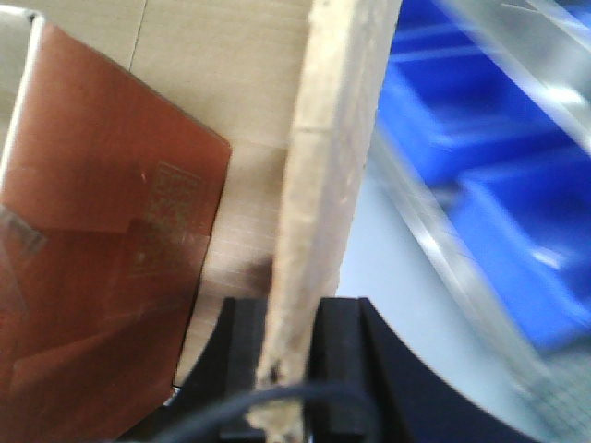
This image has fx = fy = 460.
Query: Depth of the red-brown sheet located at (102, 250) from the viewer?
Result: Approximately 14.6 cm.
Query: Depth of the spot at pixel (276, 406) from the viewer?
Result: Approximately 8.0 cm.
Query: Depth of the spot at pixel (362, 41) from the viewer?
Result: Approximately 10.0 cm.
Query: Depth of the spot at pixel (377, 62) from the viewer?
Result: Approximately 15.1 cm.
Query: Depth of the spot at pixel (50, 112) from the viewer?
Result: Approximately 13.0 cm.
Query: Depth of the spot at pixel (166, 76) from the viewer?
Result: Approximately 29.3 cm.
